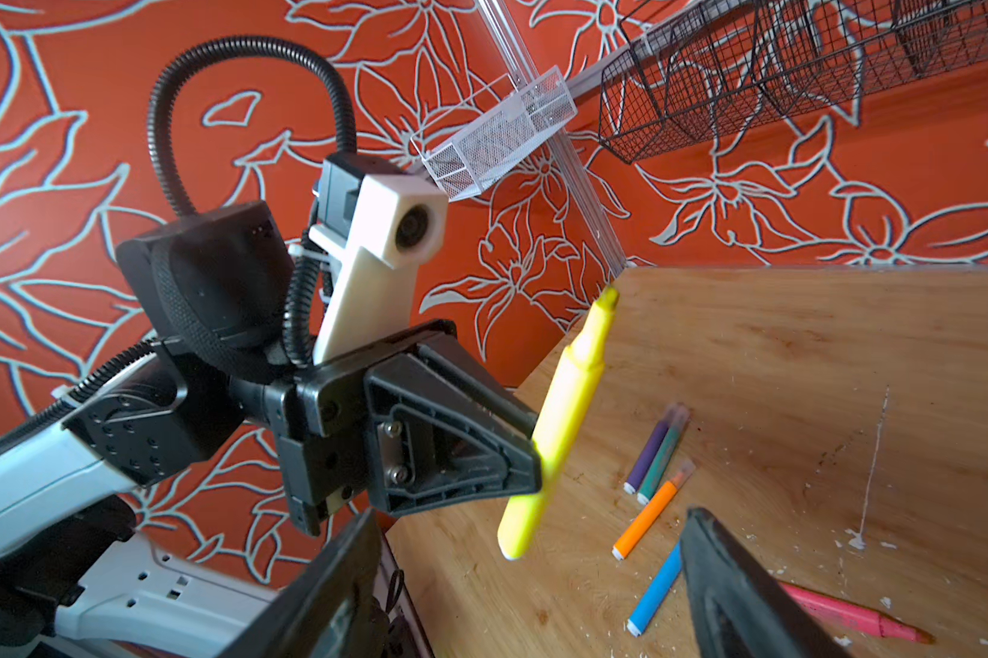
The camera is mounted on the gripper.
Q: Determine whether the orange pen at (x=654, y=507) is within 600 millimeters of the end-effector fingertips. (Y/N)
A: Y.
Q: what's the side-to-side gap from the fingers to the pink pen at (x=862, y=619)
(Unit: mm)
A: 252 millimeters right.
Q: How far off is the blue pen at (x=658, y=589) from whoever took this picture? (Unit: mm)
A: 393 millimeters.
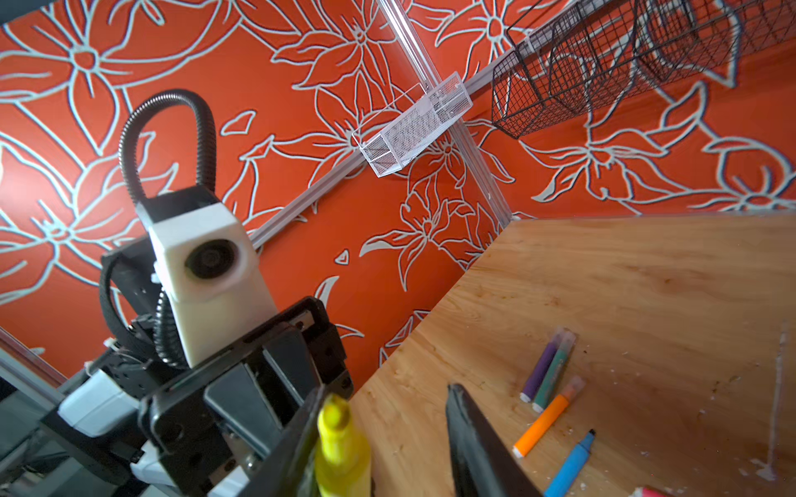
Q: Determine whether the blue pen at (x=578, y=456) is within 200 millimeters of the end-effector fingertips. (Y/N)
A: N.
Q: what's the side-to-side gap from the fingers to the orange pen at (x=565, y=397)
(Unit: mm)
A: 250 millimeters right.
Q: How far off is the purple pen at (x=532, y=385) from whoever took this picture? (Unit: mm)
A: 424 millimeters.
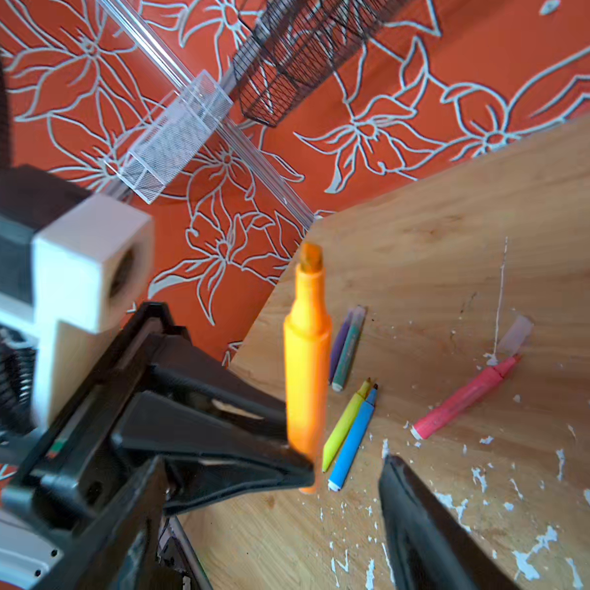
Q: Determine whether the blue pen at (x=345, y=459) is within 200 millimeters of the end-effector fingertips. (Y/N)
A: N.
Q: what's the side-to-side gap from the fingers to the yellow pen at (x=345, y=423)
(Unit: mm)
A: 92 millimeters right.
Q: How far off is the yellow pen at (x=345, y=423) from whoever took this picture? (Unit: mm)
A: 409 millimeters.
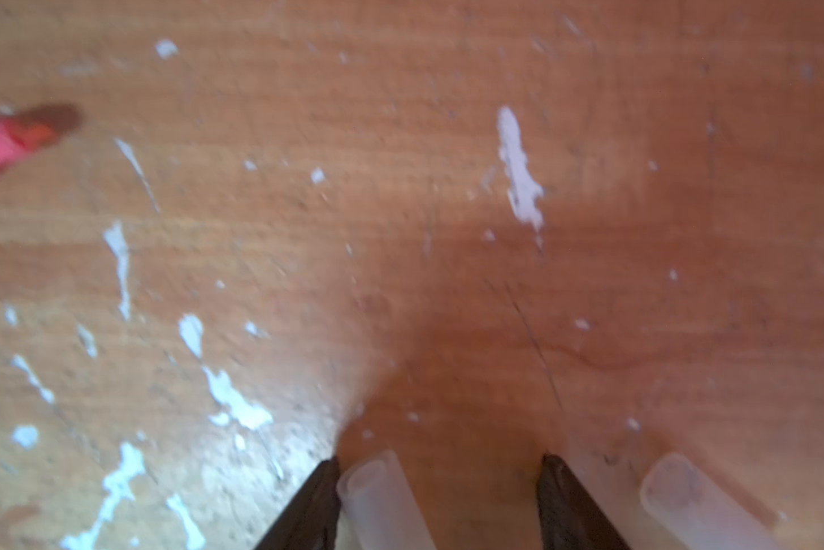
Q: what's the side-to-side gap from the fingers to the pen cap at (x=375, y=491)
(Unit: mm)
A: 15 millimeters left.
Q: How far off is the pen cap at (x=375, y=491) from whoever took this picture? (Unit: mm)
A: 94 millimeters.
